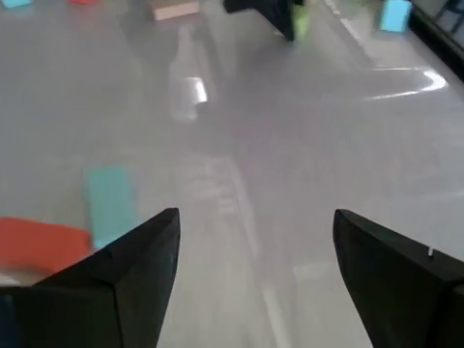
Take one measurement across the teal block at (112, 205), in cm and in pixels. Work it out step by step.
Actual span: about 3.2 cm
Endpoints: (88, 210), (134, 201)
Span in pixels = sqrt((134 - 88)^2 + (210 - 201)^2) = 47 px
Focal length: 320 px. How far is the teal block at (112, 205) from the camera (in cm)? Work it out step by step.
Depth = focal length * actual span / span in pixels = 320 * 3.2 / 47 = 21.8 cm
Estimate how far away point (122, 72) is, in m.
0.334
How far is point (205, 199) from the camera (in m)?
0.247
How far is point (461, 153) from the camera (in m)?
0.296
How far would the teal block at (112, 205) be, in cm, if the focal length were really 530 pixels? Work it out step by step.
Depth = focal length * actual span / span in pixels = 530 * 3.2 / 47 = 36.1 cm
